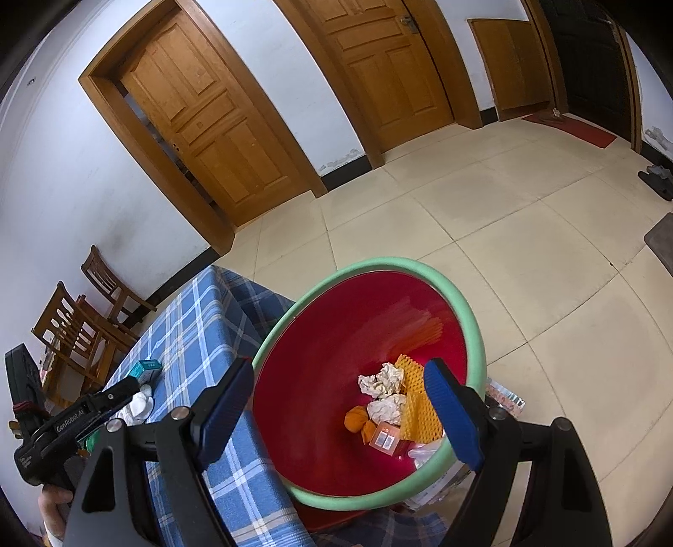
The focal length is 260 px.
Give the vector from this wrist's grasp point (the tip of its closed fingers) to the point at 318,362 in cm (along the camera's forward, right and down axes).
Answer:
(22.6, -2.8, 6.1)

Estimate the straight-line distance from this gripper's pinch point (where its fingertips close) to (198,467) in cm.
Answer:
8.7

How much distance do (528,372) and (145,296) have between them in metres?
2.83

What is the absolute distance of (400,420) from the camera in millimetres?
348

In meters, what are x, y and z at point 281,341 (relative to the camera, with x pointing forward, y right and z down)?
(0.309, -0.069, 0.061)

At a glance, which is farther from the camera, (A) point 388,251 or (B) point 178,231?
(B) point 178,231

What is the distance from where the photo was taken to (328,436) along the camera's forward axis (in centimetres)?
33.7

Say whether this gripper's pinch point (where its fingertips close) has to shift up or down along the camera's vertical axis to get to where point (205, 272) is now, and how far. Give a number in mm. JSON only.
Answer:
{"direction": "up", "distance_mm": 74}

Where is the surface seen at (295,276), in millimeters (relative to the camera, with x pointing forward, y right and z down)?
(1282, -210, -80)

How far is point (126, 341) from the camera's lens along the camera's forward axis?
54.70 inches

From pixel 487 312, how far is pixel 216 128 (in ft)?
6.55

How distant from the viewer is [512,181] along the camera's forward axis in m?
0.98

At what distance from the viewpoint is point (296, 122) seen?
1.34 meters

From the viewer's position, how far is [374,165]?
5.329 feet

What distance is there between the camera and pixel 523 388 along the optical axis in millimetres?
518

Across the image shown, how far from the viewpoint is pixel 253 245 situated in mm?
1750

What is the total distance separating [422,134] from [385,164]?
525 mm

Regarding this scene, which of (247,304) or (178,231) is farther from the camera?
(178,231)

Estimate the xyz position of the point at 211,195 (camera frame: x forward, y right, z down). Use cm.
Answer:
(186.9, -105.2, -81.6)

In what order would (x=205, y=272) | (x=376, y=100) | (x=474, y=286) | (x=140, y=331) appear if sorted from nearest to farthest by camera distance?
(x=205, y=272)
(x=474, y=286)
(x=376, y=100)
(x=140, y=331)

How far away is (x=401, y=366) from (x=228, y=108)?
191.0 cm

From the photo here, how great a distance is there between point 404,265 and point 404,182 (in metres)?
1.33

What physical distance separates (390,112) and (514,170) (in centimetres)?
102.9

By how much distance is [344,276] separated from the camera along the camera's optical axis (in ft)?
0.97

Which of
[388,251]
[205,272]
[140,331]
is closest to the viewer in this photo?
[205,272]

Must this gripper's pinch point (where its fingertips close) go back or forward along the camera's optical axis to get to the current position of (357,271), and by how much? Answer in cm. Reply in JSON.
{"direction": "forward", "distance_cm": 15.4}

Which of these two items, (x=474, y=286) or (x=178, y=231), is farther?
(x=178, y=231)
